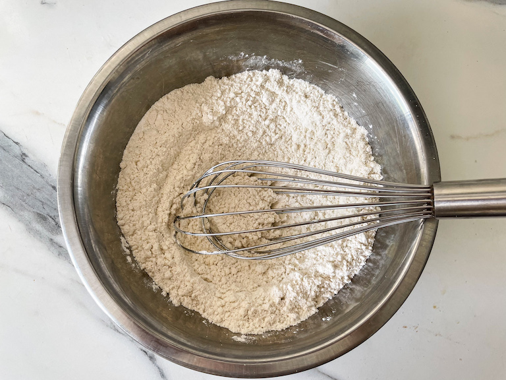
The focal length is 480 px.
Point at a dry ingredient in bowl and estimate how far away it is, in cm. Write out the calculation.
Position in the image: (233, 137)
Edge pixels: (237, 74), (243, 333)
Size in pixels = √((243 − 237)² + (333 − 74)²) = 259 px
Physical size ≈ 16.9 cm
Depth = focal length × physical size ÷ size in pixels = 480 × 16.9 ÷ 259 = 31.3 cm
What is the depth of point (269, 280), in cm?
31.3
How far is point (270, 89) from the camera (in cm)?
32.2
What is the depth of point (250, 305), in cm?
30.0
